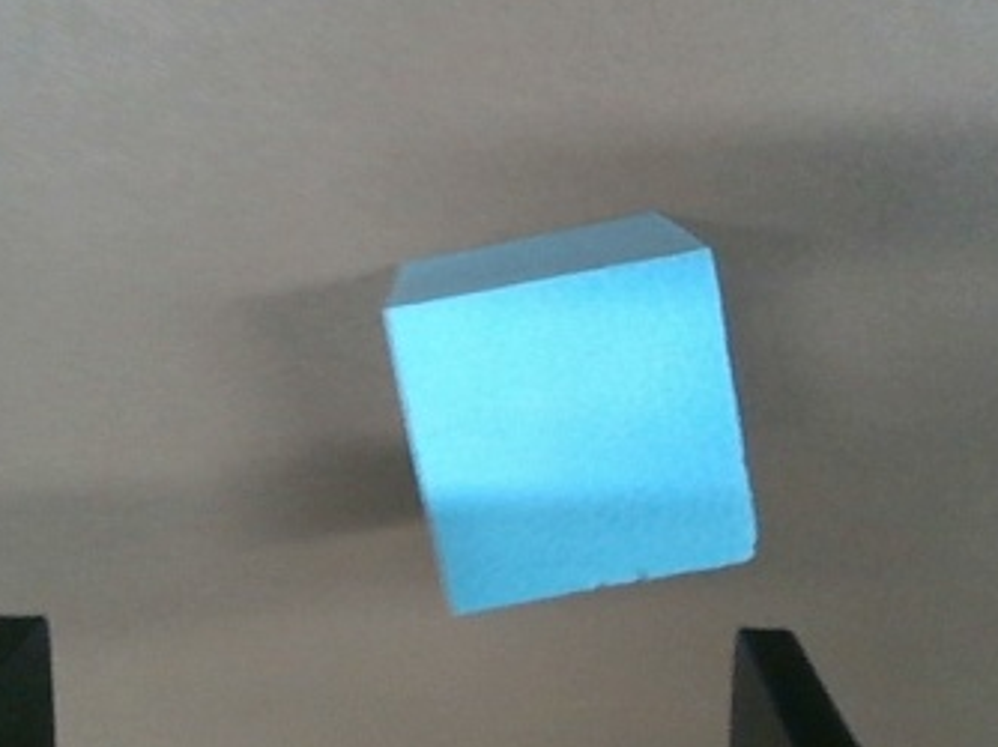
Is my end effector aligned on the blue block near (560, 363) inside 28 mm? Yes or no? no
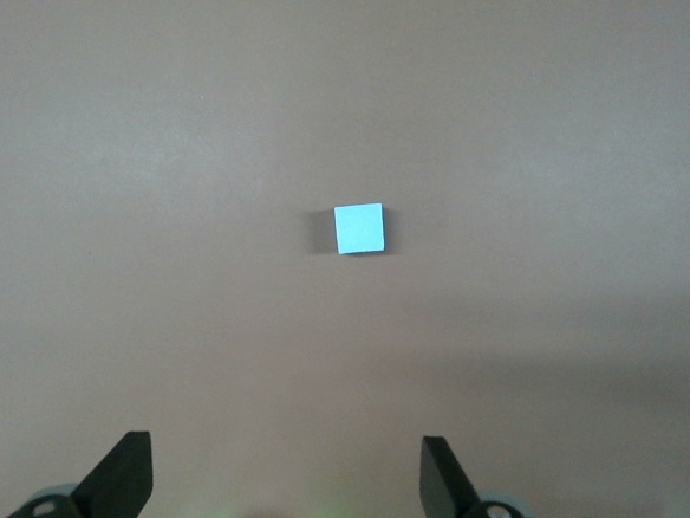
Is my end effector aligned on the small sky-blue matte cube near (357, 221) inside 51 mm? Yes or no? no
